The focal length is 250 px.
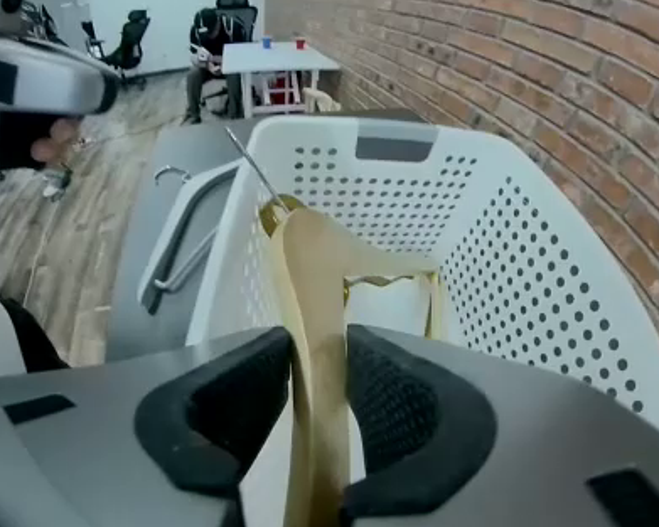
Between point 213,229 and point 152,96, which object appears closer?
point 213,229

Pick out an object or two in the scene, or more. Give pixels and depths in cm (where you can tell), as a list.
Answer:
- light wooden hanger (307,278)
- white perforated basket (545,265): 18.9 cm

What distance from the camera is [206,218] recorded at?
1.283ft

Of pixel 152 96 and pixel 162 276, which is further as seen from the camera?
pixel 152 96

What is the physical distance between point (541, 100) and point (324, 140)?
53.0 centimetres

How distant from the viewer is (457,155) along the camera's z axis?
230 mm

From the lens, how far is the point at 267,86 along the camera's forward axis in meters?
1.096

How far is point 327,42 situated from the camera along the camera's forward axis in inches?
44.20

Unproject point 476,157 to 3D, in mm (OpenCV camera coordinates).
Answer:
(157, -105, 231)

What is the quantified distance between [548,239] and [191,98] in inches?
102.05

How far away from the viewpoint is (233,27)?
160.0cm

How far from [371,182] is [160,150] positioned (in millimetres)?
531

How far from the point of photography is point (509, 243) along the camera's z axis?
0.229m

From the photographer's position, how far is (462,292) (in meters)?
0.306

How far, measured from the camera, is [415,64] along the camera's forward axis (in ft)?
2.127

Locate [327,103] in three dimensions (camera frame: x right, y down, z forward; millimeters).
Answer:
(-3, -640, 889)

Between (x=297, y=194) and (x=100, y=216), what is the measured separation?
1.714 m

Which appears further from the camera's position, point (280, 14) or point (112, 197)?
point (280, 14)
